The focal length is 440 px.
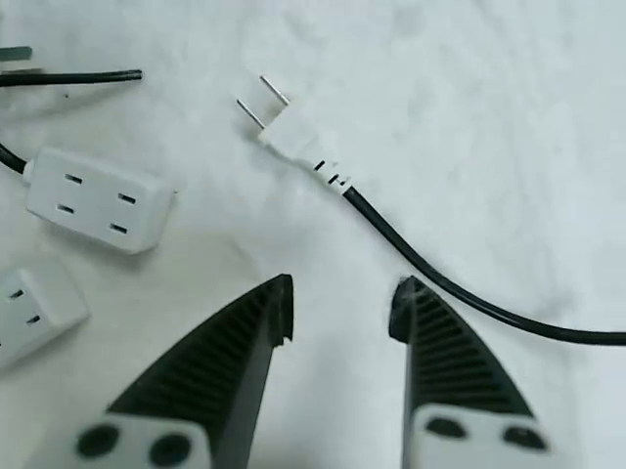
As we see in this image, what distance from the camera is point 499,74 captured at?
166 mm

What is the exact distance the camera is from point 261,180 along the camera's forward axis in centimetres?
18.3

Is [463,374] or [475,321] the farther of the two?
[475,321]

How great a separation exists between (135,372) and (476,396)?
6.32 inches

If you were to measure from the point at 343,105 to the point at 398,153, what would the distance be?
0.03 metres

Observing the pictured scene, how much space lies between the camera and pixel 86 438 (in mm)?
72

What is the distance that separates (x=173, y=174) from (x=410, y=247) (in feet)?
0.34

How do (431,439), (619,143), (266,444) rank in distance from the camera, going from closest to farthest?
(431,439) < (619,143) < (266,444)

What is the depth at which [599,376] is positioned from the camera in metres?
0.17

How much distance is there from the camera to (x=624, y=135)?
0.16 meters

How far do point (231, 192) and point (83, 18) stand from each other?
9.8 centimetres

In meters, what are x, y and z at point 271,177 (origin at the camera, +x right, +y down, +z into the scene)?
(-0.015, -0.021, 0.182)

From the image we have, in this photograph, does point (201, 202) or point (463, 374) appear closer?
point (463, 374)

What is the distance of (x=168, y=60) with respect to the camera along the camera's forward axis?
18.5 centimetres

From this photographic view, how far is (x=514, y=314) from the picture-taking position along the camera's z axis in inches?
6.70

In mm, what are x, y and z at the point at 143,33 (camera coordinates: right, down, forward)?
(-68, -81, 186)

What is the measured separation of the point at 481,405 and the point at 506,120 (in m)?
0.12

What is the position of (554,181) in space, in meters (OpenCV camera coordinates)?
(0.092, -0.018, 0.166)

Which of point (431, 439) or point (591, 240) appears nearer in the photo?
point (431, 439)

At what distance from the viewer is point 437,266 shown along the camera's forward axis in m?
0.17

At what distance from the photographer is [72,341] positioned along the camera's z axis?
20.3cm

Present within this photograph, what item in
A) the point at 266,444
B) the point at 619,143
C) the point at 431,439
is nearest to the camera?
the point at 431,439

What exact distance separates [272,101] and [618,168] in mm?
132
